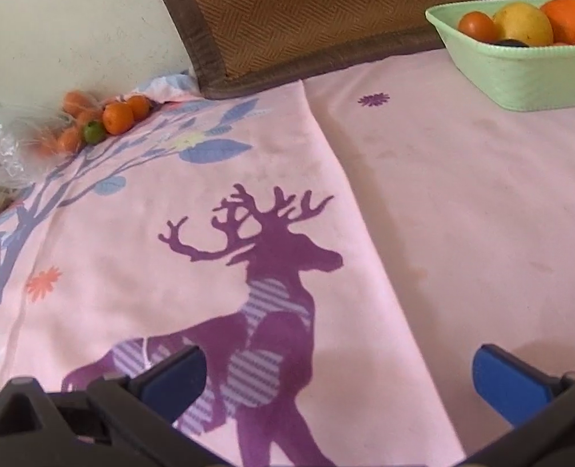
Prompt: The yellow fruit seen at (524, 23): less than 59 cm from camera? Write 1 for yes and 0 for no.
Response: 1

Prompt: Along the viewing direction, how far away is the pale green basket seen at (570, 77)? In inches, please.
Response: It's roughly 9.0 in from the lens.

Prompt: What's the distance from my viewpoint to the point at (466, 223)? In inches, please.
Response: Depth: 7.8 in.

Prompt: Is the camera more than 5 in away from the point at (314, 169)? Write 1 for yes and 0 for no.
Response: 1

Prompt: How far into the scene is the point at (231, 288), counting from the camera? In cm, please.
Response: The depth is 21.1 cm.

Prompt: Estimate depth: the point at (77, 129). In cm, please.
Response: Looks like 45.6 cm.

